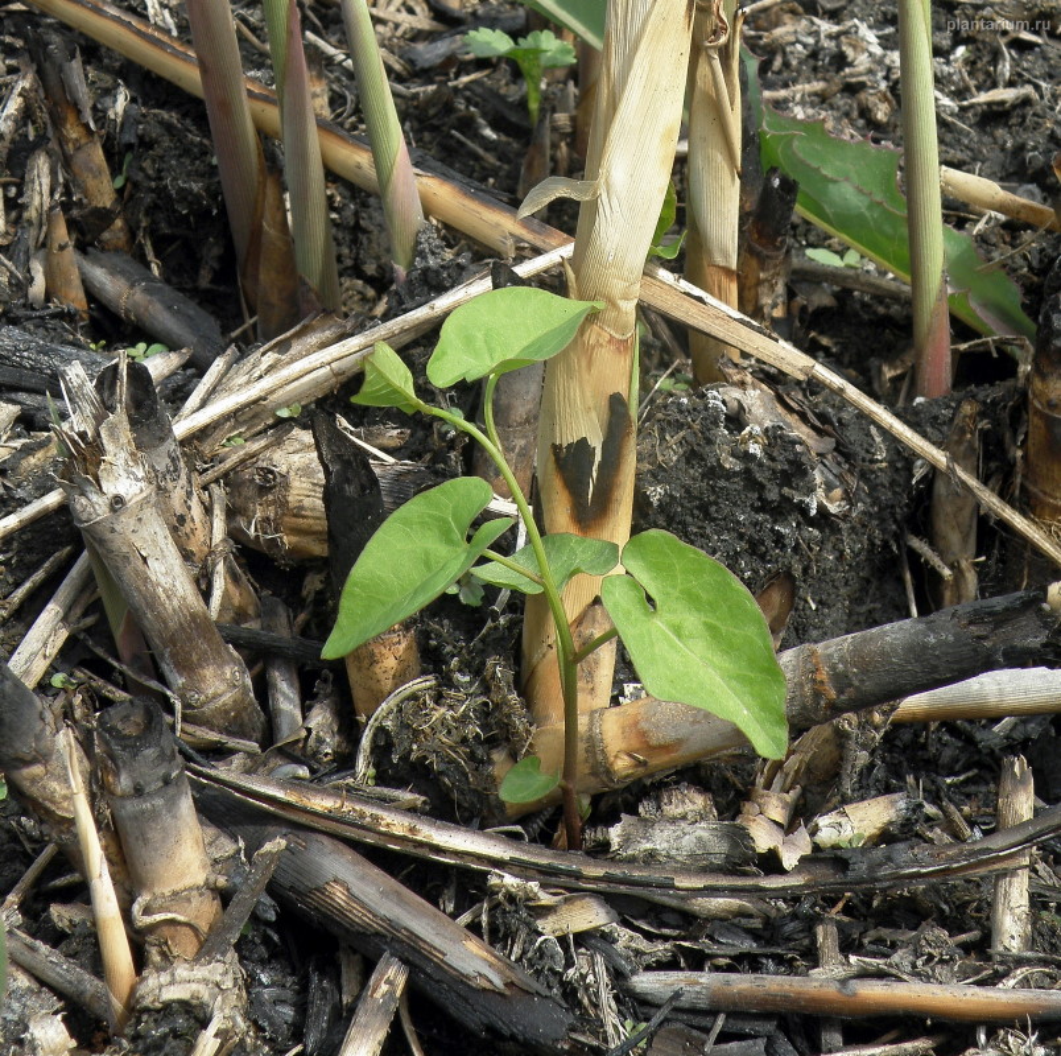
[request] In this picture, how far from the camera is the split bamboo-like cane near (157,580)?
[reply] About 27.9 centimeters.
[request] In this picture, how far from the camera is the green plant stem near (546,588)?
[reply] About 24.7 centimeters.
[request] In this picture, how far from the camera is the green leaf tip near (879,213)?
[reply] About 35.9 centimeters.
